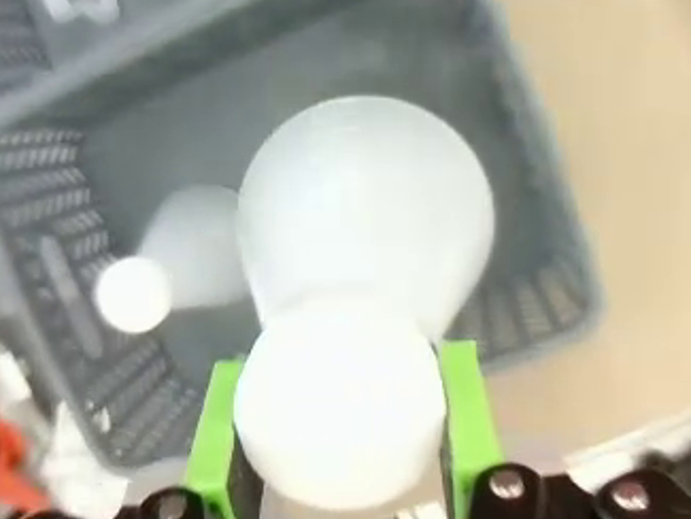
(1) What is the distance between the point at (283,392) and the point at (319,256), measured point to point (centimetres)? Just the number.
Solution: 4.3
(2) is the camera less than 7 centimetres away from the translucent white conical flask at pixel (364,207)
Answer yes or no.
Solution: no
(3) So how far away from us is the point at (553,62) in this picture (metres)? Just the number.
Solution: 0.471
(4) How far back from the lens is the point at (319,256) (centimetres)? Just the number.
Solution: 16.4
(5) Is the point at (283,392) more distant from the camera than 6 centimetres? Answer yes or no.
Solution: yes
